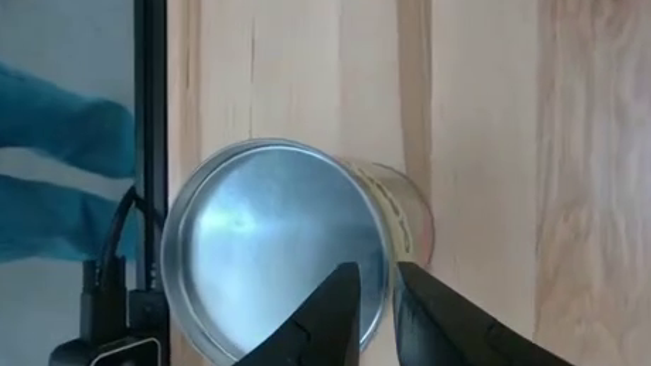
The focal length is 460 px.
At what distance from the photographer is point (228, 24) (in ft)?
0.784

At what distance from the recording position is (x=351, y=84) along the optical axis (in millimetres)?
217

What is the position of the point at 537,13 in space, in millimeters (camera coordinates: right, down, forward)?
(87, -70, 190)

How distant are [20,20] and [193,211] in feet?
4.526

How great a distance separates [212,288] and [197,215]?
0.071 ft

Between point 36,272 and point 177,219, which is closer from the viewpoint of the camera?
point 177,219

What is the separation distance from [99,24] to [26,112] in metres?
0.496

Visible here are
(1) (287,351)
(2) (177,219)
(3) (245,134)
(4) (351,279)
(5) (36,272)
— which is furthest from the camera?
(5) (36,272)

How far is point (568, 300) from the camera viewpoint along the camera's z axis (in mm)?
186

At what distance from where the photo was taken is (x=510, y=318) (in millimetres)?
194

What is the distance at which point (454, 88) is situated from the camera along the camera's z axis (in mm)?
202

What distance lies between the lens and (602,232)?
0.182m

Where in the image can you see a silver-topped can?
(275, 248)

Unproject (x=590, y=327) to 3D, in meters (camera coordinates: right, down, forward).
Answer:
(0.109, 0.059, 0.183)

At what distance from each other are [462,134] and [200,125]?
0.436ft

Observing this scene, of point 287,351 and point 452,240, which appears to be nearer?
point 287,351

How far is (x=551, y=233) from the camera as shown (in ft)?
0.619

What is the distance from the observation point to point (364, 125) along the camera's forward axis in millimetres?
215
